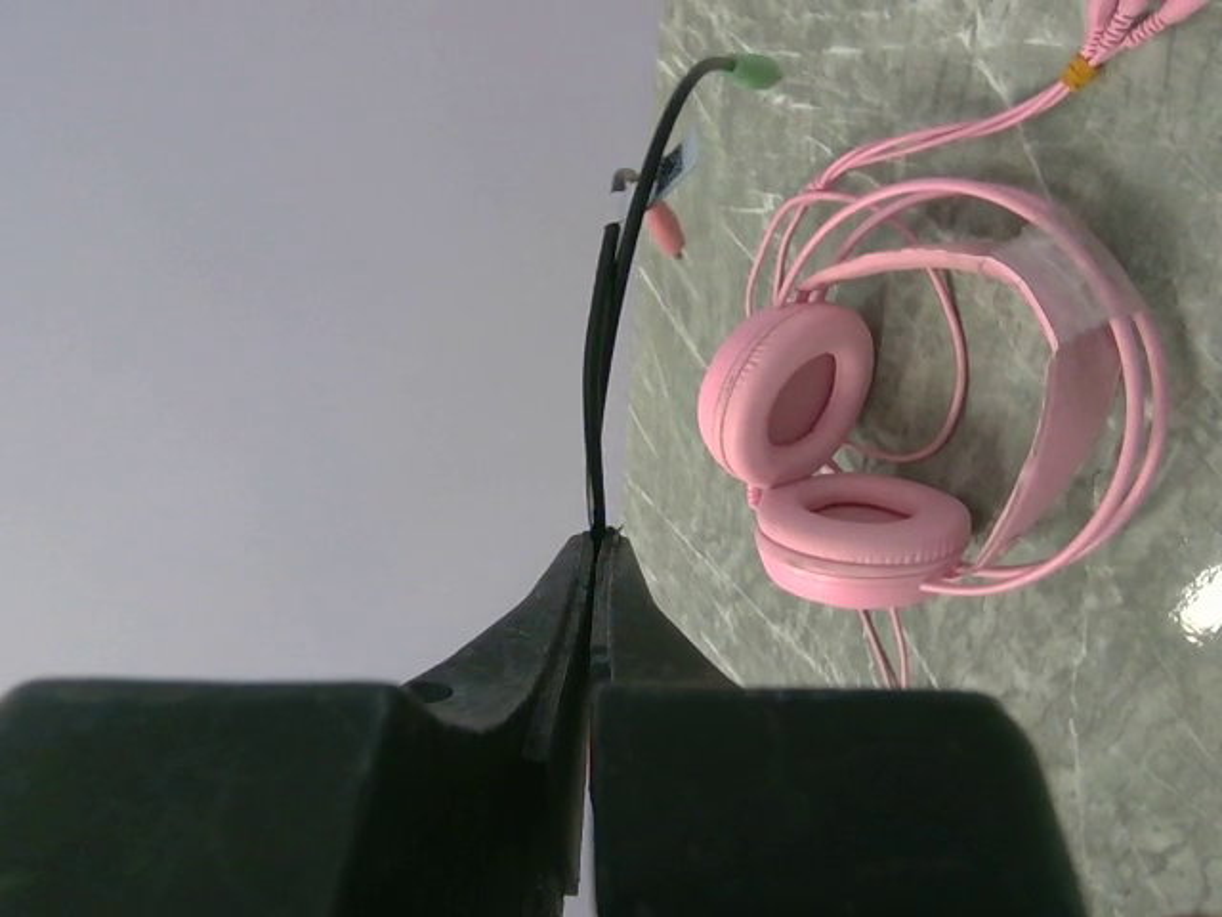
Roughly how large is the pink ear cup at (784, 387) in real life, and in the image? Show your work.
True size ≈ 9.8 cm
Opposite edges: (740, 477), (826, 305)
Size in the image = √((826 − 740)² + (477 − 305)²) = 192 px
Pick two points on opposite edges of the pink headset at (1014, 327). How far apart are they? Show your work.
True size ≈ 18.6 cm
Opposite edges: (881, 141), (1140, 503)
Size in the image = √((1140 − 881)² + (503 − 141)²) = 445 px
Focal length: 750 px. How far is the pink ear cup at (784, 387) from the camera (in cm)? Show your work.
Distance = focal length × true size ÷ size in the image = 750 × 9.8 ÷ 192 = 38.3 cm
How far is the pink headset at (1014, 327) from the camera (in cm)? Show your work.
Distance = focal length × true size ÷ size in the image = 750 × 18.6 ÷ 445 = 31.3 cm
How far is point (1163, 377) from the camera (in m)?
0.272
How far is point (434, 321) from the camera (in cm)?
57.4
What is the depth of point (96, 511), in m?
0.537
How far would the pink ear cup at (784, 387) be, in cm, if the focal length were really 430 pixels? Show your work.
Distance = focal length × true size ÷ size in the image = 430 × 9.8 ÷ 192 = 21.9 cm
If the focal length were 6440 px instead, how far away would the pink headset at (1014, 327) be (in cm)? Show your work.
Distance = focal length × true size ÷ size in the image = 6440 × 18.6 ÷ 445 = 269.2 cm
